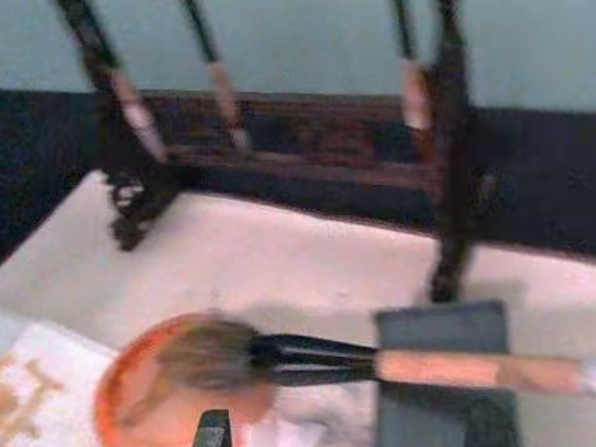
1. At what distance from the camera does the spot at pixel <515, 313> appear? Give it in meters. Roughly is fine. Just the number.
0.32
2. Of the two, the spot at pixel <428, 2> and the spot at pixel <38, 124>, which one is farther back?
spot at pixel <38, 124>
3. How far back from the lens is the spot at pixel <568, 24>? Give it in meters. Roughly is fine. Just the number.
0.40
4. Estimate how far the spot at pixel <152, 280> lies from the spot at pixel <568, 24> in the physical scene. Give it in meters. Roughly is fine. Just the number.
0.34
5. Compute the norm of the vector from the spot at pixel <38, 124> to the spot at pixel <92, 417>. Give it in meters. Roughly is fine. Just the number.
0.47
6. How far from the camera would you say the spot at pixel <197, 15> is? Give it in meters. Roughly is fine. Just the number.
0.33
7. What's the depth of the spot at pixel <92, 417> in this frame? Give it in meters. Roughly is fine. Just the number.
0.33
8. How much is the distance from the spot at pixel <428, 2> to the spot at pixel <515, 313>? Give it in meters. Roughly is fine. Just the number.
0.25
